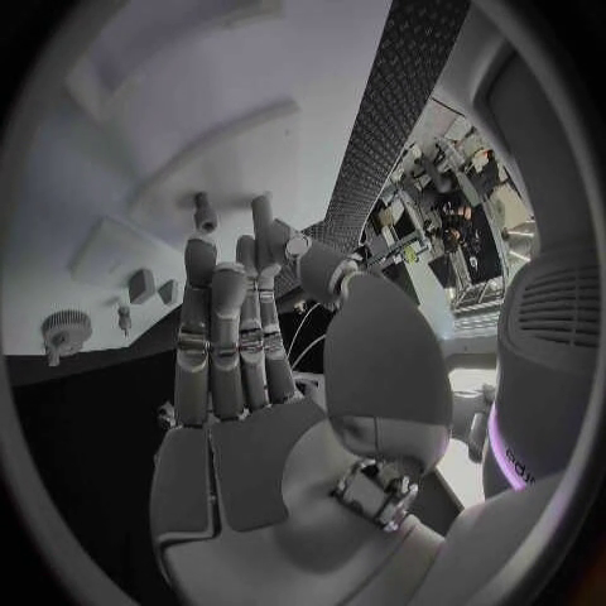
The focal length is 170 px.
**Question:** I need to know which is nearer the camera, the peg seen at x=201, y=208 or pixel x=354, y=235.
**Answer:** the peg seen at x=201, y=208

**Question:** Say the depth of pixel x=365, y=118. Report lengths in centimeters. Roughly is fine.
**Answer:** around 10 centimeters

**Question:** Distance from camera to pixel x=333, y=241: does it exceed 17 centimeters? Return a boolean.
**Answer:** true

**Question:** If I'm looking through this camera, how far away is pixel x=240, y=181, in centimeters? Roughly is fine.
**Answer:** around 11 centimeters

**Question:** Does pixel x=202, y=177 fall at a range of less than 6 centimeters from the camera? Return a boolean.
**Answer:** false

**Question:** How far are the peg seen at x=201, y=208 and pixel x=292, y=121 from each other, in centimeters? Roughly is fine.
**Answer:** around 7 centimeters

